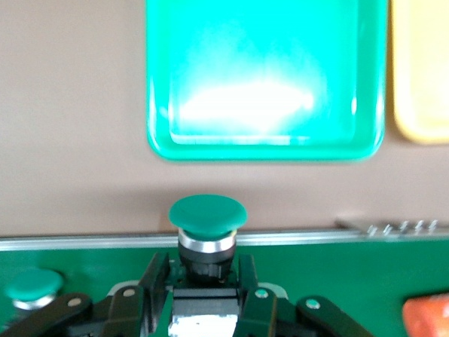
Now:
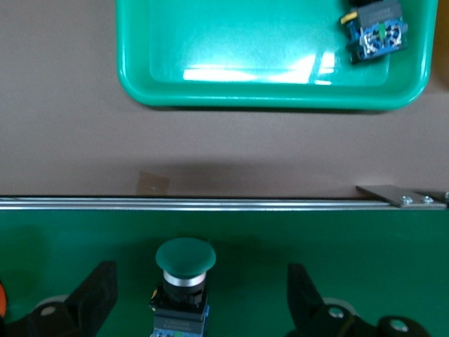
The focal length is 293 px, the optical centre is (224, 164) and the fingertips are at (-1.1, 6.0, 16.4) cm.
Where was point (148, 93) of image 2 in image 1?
[171, 153]
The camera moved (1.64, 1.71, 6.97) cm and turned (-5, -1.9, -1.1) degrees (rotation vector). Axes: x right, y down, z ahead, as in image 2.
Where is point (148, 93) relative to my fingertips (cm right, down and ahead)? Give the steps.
Same point in image 1: (171, 153)
Lens distortion: small
Without the rotation = (171, 153) rotated by (5, 1.9, 1.1) degrees = (181, 126)
Shift in x = 181 − 148 = 33 px
Pixels from centre = 181 − 224 = -43 px
Depth = (focal length × move right − pixels from centre × move ahead) / shift = (293 × 1.64 − (-43) × 6.97) / 33 = (480.52 − (-299.71)) / 33 = 780.23 / 33 = 23.6 cm
Right of the camera = (x − centre x) × depth / focal length = (148 − 224) × 23.6 / 293 = -6.1 cm
Down from the camera = (y − centre y) × depth / focal length = (93 − 164) × 23.6 / 293 = -5.7 cm
From the fingertips = (right, down, depth) − fingertips = (-6.1, -5.7, 23.6) − (-1.1, 6.0, 16.4) = (-5.0, -11.7, 7.2) cm
Between the fingers? no
